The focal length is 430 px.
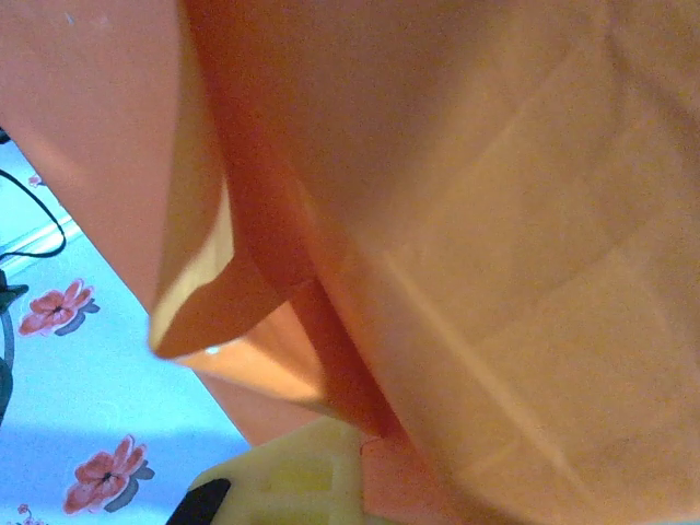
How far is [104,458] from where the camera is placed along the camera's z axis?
0.603m

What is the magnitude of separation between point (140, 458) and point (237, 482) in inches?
26.22

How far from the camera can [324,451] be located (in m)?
0.073

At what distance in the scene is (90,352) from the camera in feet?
2.176

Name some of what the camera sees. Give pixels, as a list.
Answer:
- paper [492, 219]

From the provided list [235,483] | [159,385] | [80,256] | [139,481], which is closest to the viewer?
[235,483]

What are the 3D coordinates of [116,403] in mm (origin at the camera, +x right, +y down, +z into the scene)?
(-358, 211, 638)

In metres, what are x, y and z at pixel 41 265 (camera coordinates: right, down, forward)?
(-0.525, 0.003, 0.709)

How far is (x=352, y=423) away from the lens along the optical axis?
0.257 feet

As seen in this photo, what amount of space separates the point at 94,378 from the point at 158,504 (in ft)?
0.692

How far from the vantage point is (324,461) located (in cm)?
7.2

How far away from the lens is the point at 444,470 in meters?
0.070

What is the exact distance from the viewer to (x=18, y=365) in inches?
25.13

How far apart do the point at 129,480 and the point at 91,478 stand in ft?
0.169

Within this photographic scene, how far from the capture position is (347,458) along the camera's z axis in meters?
0.070

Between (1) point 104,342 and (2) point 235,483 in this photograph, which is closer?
(2) point 235,483

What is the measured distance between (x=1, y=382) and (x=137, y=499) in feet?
0.889

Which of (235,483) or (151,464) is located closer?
(235,483)
